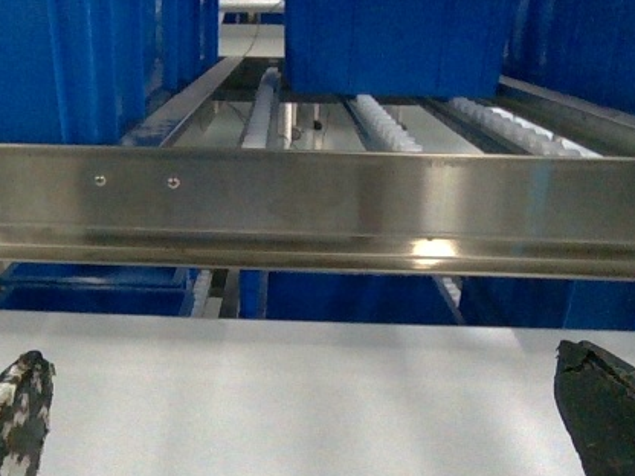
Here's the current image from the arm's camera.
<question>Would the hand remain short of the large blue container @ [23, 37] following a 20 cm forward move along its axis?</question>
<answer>Yep.</answer>
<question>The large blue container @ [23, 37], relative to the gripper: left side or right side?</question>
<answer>Left.</answer>
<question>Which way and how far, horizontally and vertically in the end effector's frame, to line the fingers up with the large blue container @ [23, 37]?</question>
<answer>Left by 17.7 cm, then down by 3.5 cm.</answer>
